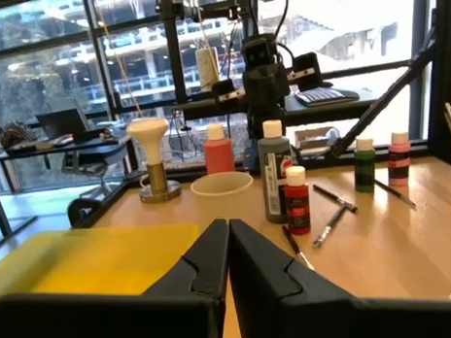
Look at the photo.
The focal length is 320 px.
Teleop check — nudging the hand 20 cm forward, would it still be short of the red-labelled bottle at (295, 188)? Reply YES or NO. YES
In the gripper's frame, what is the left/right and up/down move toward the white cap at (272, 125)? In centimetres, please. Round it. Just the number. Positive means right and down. 11, 3
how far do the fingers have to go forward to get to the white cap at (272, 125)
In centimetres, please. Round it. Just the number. 38
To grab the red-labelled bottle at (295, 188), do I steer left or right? right
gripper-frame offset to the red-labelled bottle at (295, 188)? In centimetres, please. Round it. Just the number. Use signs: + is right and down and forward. 13, 11, 32
